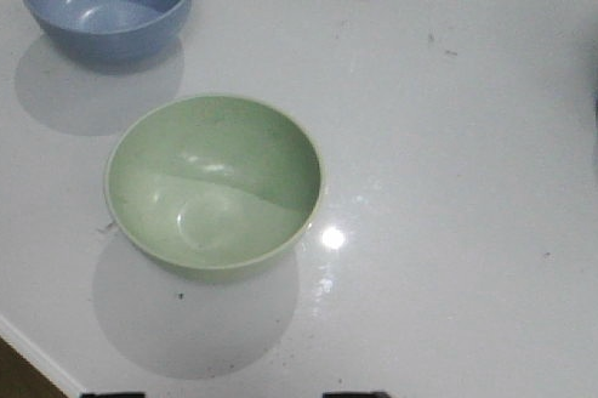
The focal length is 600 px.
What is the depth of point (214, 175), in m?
0.414
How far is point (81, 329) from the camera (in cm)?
37.9
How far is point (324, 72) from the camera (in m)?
0.478
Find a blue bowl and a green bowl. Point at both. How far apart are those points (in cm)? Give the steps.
Blue bowl: pixel (136, 30), depth: about 42.7 cm
Green bowl: pixel (215, 175), depth: about 41.5 cm
Offset across the image: about 11.8 cm
Depth offset = 42.7 - 41.5 = 1.2 cm
Straight-line distance = sqrt(offset across the image^2 + depth offset^2) = sqrt(11.8^2 + 1.2^2) = 11.9 cm
